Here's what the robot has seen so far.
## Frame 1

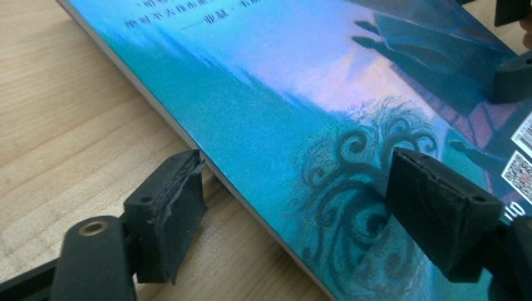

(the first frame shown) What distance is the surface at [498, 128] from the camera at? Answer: ~0.154 m
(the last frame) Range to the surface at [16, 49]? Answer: ~0.125 m
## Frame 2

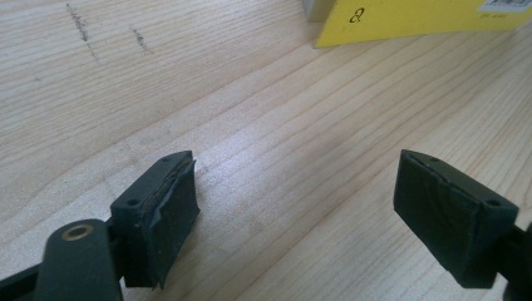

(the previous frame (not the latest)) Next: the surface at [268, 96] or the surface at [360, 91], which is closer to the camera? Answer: The surface at [268, 96]
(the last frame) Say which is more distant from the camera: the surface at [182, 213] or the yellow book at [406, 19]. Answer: The yellow book at [406, 19]
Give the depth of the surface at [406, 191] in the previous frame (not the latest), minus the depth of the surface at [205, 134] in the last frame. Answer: -0.033 m
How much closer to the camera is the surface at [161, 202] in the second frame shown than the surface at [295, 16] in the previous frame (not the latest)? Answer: 0.067 m
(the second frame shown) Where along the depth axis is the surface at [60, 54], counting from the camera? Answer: ~0.119 m
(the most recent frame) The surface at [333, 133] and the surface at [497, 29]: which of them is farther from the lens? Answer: The surface at [497, 29]
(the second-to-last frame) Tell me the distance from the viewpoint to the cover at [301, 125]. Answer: ~0.101 m
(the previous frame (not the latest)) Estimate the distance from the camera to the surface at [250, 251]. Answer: ~0.116 m
